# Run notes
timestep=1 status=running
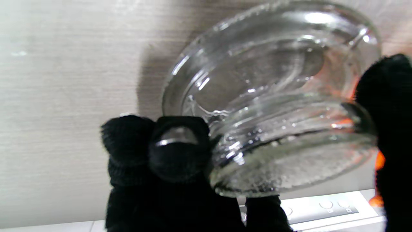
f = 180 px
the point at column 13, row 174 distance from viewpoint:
14.7 centimeters
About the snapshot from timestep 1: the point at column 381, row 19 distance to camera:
7.0 centimeters
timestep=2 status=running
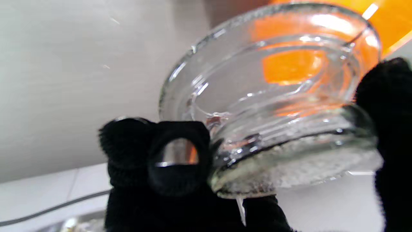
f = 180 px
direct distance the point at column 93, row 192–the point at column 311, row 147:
43.1 centimeters
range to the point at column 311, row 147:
7.1 centimeters
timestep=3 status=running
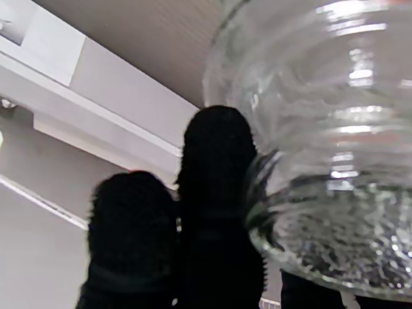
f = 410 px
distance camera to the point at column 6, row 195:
32.5 centimeters
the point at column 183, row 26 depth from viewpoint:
33.8 centimeters
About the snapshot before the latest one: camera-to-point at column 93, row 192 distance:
36.1 centimeters
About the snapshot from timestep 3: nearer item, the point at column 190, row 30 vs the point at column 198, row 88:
The point at column 190, row 30
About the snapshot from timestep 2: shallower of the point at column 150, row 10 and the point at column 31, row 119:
The point at column 150, row 10
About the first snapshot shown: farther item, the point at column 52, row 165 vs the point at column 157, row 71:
The point at column 52, row 165
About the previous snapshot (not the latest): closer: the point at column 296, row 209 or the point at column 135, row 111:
The point at column 135, row 111
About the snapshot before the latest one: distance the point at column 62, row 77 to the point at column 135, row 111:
9.8 centimeters
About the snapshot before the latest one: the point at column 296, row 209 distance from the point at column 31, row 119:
45.6 centimeters
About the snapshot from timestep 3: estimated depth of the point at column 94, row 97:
38.5 centimeters
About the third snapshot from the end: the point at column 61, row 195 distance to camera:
20.2 centimeters
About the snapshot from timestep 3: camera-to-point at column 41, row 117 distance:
35.0 centimeters
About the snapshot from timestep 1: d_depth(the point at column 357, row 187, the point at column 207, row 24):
32.3 centimeters
